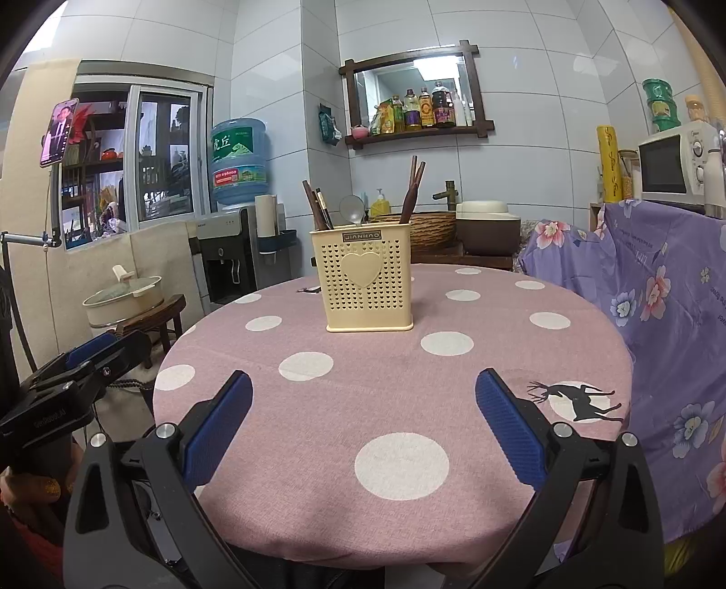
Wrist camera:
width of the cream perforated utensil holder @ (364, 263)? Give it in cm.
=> Probably around 13.1 centimeters.
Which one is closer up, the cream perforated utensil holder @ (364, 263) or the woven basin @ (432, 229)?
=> Going with the cream perforated utensil holder.
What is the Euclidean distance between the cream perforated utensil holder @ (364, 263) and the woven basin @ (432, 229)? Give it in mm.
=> About 694 millimeters, straight-line.
